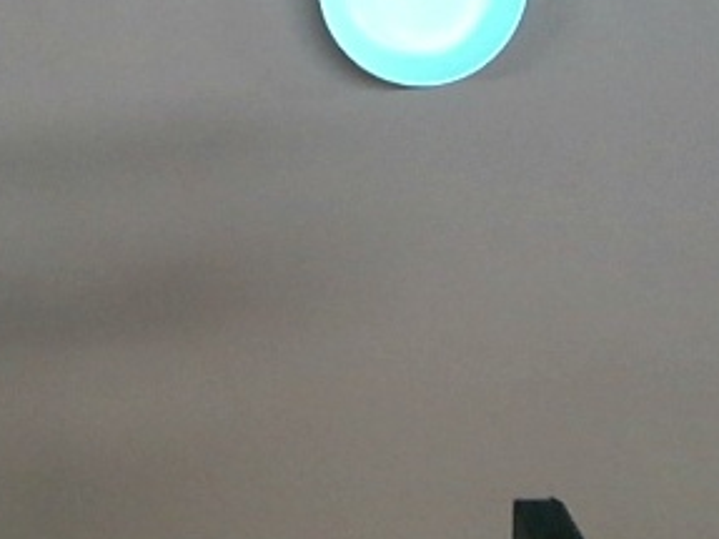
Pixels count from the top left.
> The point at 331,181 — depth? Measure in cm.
61.4 cm
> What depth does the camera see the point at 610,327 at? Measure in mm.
648 mm
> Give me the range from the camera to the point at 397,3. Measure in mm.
582 mm
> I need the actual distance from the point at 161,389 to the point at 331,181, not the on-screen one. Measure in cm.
18.0 cm
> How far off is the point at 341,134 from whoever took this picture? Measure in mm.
606 mm
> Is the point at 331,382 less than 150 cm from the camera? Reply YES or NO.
YES
